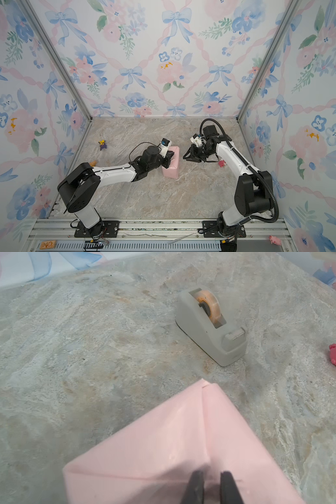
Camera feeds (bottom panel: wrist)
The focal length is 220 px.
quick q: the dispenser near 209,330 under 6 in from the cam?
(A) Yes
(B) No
(B)
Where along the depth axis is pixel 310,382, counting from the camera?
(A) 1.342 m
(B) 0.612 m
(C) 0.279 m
(C)
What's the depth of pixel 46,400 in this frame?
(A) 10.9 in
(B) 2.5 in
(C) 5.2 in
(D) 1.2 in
(A)
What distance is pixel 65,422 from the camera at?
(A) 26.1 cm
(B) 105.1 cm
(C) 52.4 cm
(A)
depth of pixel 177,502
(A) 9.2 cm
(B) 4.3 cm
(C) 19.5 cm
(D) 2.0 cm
(A)
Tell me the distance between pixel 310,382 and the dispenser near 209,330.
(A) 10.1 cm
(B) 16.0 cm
(B)
